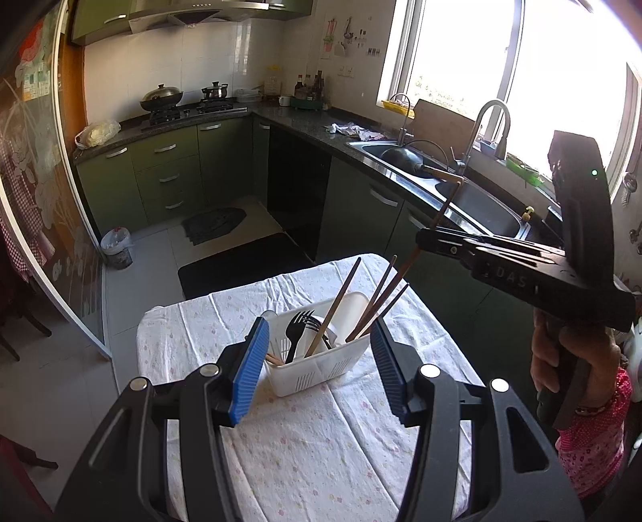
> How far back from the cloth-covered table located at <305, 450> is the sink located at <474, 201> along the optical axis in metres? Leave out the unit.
0.625
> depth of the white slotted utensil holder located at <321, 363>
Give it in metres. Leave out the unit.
0.276
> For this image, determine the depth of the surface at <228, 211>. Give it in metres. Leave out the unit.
1.856
